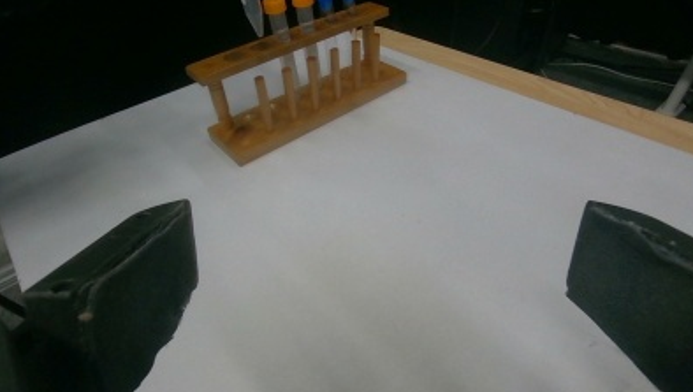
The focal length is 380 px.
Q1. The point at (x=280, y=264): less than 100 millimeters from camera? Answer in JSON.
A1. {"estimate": false}

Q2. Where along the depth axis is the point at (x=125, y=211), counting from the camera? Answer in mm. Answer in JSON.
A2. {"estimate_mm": 338}

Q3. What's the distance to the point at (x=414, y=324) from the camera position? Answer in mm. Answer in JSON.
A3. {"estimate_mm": 247}

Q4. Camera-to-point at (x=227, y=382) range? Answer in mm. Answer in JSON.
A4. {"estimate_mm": 226}

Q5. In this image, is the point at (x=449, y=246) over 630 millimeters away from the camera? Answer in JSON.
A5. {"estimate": false}

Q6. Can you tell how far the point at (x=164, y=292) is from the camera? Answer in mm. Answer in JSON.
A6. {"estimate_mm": 74}

